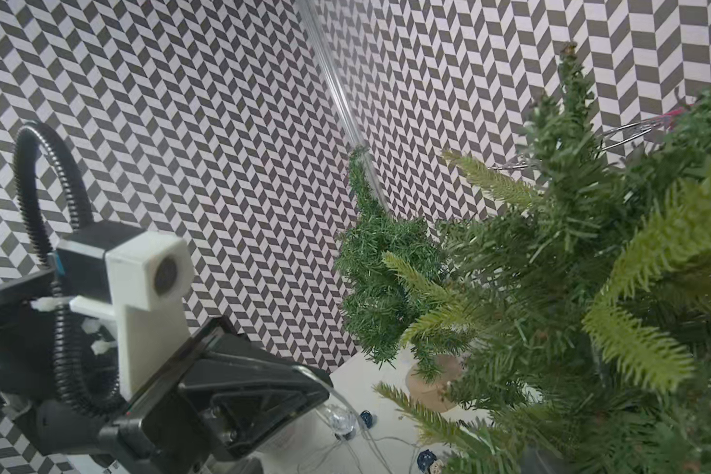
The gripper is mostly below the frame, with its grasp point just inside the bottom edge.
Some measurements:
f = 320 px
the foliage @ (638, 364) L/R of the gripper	right
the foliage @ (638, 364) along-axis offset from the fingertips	0.04 metres
